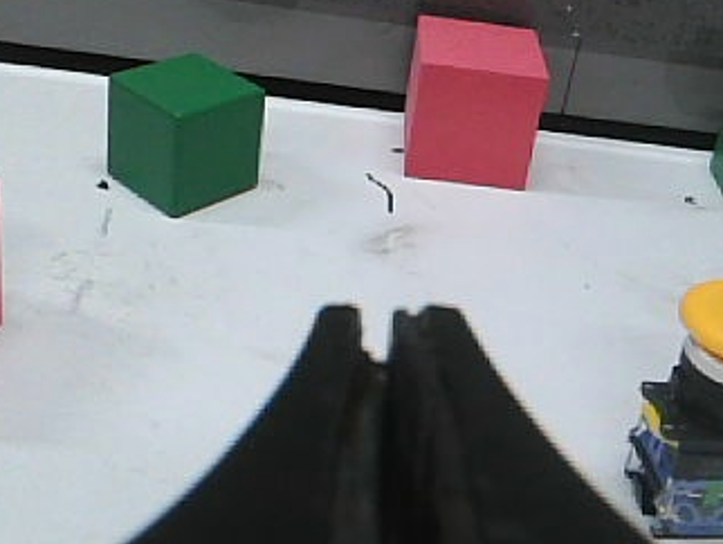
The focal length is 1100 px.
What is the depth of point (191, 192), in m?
0.46
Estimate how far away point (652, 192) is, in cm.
54.6
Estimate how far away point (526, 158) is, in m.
0.52
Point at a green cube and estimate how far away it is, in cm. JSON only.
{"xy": [187, 122], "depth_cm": 44.6}
